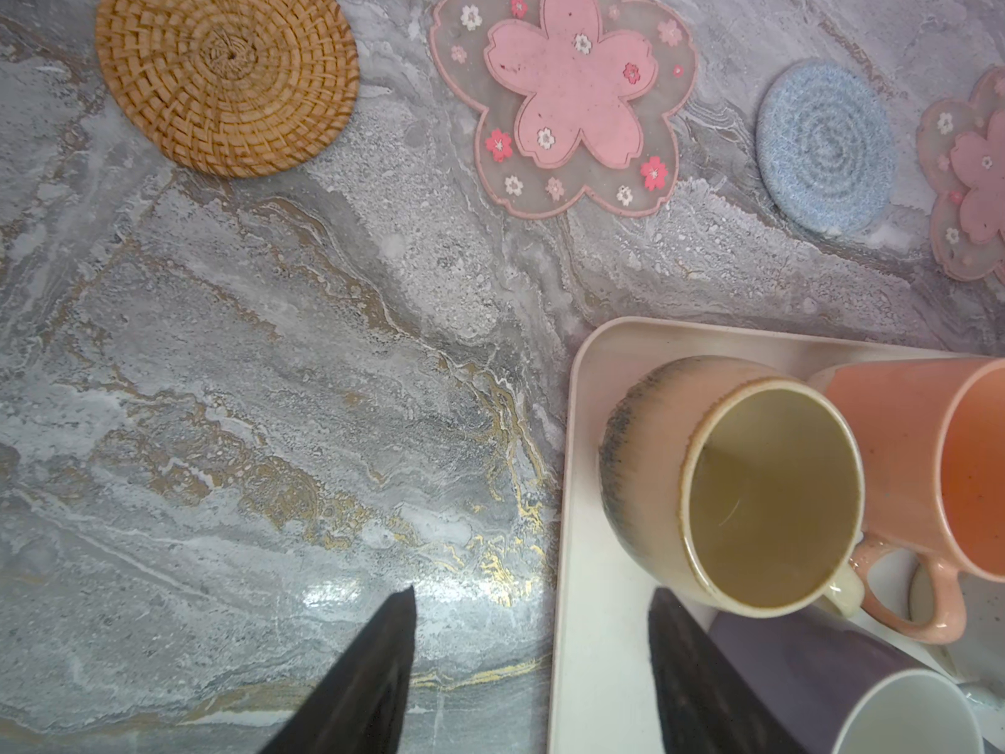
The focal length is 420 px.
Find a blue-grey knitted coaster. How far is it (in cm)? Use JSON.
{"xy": [823, 139], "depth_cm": 27.1}
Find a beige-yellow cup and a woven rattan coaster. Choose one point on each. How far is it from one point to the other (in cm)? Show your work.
Beige-yellow cup: at (732, 472), depth ≈ 22.2 cm
Woven rattan coaster: at (229, 76), depth ≈ 19.7 cm
Difference across the image ≈ 30.4 cm
Depth difference = 22.2 - 19.7 = 2.5 cm
Straight-line distance = √(difference across the image² + depth difference²) = √(30.4² + 2.5²) = 30.5 cm
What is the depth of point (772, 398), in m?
0.172
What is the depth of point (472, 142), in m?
0.227
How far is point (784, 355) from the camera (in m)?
0.264
